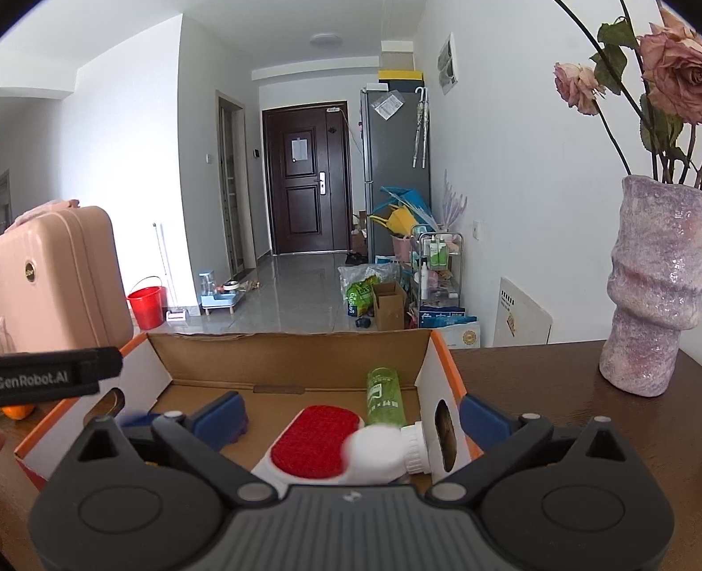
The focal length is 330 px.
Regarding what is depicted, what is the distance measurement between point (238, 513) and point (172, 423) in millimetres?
43

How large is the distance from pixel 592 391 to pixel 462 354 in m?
0.174

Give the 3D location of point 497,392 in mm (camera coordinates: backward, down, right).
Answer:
(-313, 111, 155)

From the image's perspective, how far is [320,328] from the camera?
231.6 cm

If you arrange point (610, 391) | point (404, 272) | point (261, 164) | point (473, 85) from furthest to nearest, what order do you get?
point (261, 164)
point (404, 272)
point (473, 85)
point (610, 391)

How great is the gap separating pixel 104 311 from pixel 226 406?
375 mm

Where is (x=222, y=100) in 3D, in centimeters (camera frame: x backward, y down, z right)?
(-294.2, -200.2, -136.0)

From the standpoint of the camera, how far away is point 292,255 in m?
4.604

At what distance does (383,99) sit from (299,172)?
2.106 meters

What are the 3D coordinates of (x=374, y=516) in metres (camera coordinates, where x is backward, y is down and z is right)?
(-0.046, 0.039, 0.004)

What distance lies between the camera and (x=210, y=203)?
289.9cm

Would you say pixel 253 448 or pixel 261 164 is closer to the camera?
pixel 253 448

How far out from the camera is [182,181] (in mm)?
2330

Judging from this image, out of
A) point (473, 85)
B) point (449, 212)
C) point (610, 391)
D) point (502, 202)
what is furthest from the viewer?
point (449, 212)

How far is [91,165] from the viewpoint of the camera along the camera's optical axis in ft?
7.164

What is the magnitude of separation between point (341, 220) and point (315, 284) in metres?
1.512

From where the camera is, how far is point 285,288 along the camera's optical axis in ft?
10.629

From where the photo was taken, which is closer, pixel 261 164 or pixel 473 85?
pixel 473 85

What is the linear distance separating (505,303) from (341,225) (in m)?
3.553

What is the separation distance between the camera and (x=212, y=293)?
8.766ft

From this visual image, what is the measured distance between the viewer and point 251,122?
12.441 ft

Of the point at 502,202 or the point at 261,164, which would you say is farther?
the point at 261,164

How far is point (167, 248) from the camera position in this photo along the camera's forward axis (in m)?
2.443
